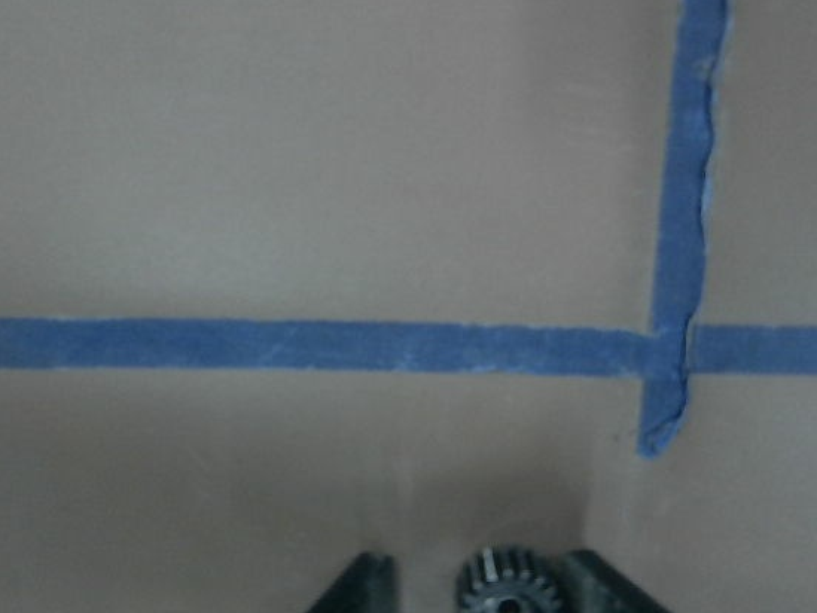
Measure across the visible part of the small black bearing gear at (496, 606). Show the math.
True size ≈ 2.1 cm
Opposite edges: (457, 611), (560, 598)
Apparent size = √((560 − 457)² + (611 − 598)²) = 104 px
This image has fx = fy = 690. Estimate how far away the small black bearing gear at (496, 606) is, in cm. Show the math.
Distance from the camera = focal length × true size ÷ apparent size = 690 × 2.1 ÷ 104 = 13.9 cm
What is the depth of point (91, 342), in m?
0.135
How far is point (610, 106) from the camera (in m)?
0.128
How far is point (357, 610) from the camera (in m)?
0.126
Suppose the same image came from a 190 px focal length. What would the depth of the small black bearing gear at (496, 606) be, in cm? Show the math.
Distance from the camera = focal length × true size ÷ apparent size = 190 × 2.1 ÷ 104 = 3.8 cm
